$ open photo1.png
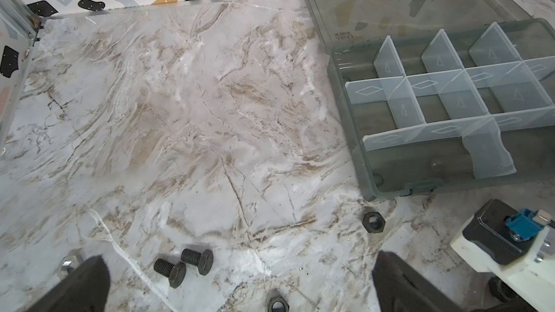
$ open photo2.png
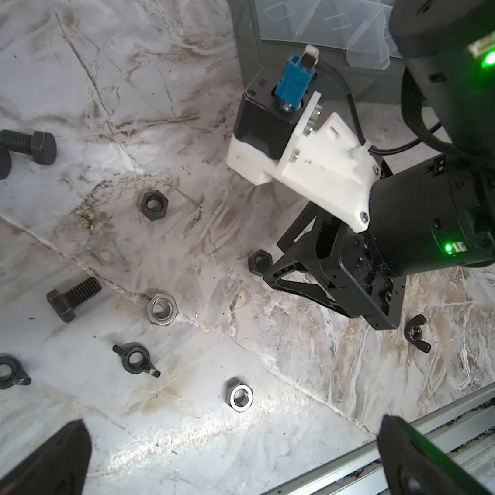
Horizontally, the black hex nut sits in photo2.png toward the left.
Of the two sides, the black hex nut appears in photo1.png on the right.
